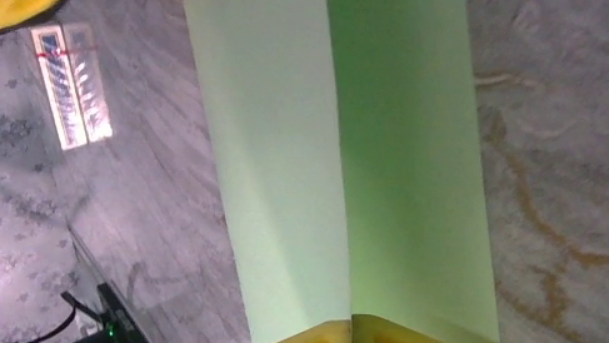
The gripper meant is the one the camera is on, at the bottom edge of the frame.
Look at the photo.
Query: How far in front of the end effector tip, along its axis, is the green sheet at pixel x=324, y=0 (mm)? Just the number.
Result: 26
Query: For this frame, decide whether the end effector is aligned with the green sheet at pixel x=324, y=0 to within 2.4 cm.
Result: no
